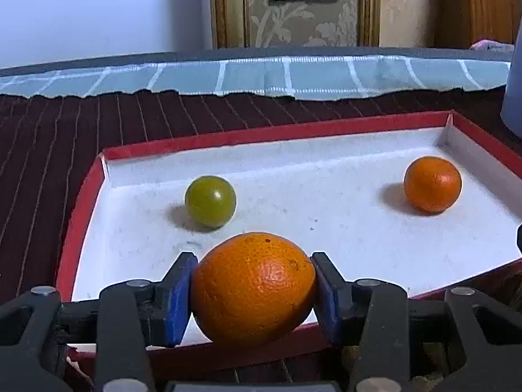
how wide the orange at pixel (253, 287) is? 3.9 centimetres
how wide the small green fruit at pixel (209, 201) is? 3.4 centimetres
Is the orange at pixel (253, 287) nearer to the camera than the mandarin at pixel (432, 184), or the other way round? The orange
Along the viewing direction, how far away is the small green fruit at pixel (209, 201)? 27.4 centimetres
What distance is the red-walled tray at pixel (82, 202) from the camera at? 26.0 centimetres
